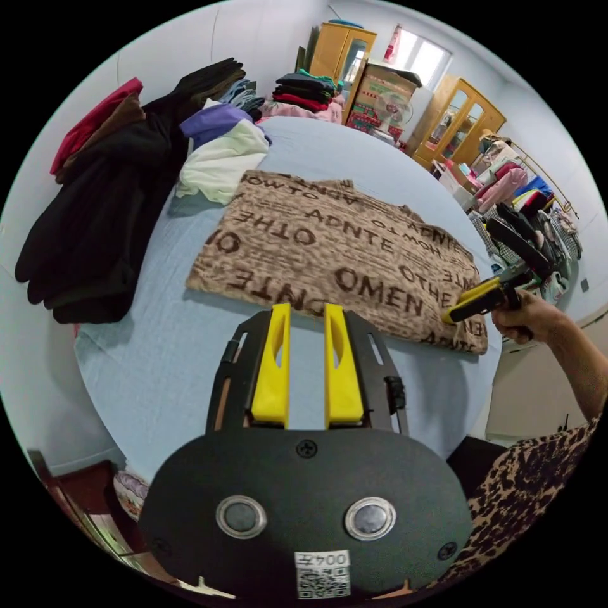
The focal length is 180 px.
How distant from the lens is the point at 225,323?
25.1 cm

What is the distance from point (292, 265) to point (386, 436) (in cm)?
25.6

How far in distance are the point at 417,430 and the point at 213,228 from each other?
543mm

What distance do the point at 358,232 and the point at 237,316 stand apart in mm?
271

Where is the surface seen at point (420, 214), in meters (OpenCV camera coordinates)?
(0.346, -0.290, 0.430)

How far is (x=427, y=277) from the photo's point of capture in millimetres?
323

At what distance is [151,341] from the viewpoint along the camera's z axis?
0.224m

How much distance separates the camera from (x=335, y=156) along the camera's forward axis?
1.523ft

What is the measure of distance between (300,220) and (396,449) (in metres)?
0.343

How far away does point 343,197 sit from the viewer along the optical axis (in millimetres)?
366

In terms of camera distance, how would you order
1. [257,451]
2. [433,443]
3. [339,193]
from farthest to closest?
1. [339,193]
2. [433,443]
3. [257,451]

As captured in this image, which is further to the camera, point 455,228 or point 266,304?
point 455,228

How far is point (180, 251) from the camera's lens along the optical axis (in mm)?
278

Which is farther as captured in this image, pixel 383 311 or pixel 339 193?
pixel 339 193

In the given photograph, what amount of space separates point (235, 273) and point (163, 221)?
256 mm

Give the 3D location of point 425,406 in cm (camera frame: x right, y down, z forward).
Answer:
(22.3, 17.8, 25.9)

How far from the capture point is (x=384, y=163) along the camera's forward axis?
51.1cm

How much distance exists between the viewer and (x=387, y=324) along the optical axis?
0.263m

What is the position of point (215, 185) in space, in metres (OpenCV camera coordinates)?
(-0.188, -0.260, 0.290)

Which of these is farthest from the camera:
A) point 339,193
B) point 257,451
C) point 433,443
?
point 339,193

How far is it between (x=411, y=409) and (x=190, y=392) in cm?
36.2

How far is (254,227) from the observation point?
11.13 inches
